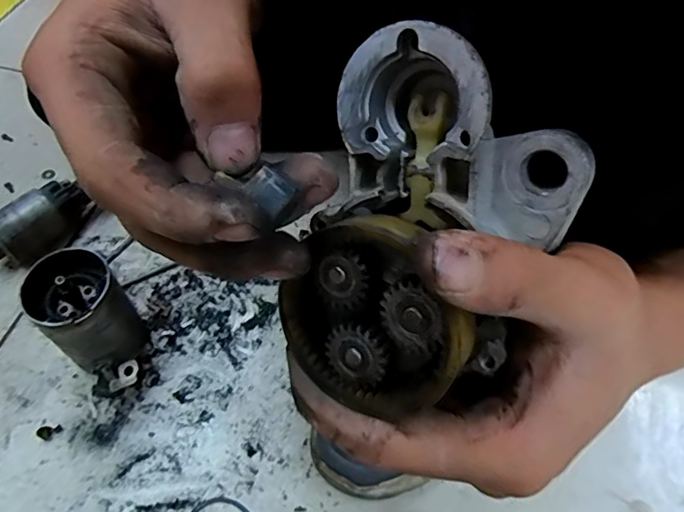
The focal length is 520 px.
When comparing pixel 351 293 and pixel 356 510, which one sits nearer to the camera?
pixel 351 293

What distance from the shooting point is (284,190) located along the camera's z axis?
0.447ft

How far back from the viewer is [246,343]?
0.470 m

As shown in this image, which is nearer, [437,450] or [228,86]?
[228,86]

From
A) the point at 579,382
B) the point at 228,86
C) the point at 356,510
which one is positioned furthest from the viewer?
the point at 356,510

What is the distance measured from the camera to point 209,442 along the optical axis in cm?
42.3

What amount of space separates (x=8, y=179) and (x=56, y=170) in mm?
49

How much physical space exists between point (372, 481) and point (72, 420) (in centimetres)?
24.2

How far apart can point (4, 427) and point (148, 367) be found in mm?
116

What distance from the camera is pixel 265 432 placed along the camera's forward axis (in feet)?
1.412

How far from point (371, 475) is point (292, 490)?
2.55 inches

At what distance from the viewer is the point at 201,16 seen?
0.135 m

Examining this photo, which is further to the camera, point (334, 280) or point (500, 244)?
point (334, 280)

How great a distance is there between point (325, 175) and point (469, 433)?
0.085 metres

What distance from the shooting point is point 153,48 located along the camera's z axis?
0.145m

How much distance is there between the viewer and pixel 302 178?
149 mm

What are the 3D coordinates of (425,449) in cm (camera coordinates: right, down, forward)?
(2.4, 5.5, 15.8)

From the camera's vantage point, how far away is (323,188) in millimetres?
150

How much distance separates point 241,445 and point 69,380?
0.517 feet

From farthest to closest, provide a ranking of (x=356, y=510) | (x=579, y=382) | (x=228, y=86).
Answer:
(x=356, y=510)
(x=579, y=382)
(x=228, y=86)

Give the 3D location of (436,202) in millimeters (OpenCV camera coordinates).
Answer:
(30, -18, 165)

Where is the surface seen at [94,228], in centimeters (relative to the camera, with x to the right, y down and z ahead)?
(-25.6, -2.9, 52.8)

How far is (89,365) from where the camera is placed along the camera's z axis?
16.51 inches
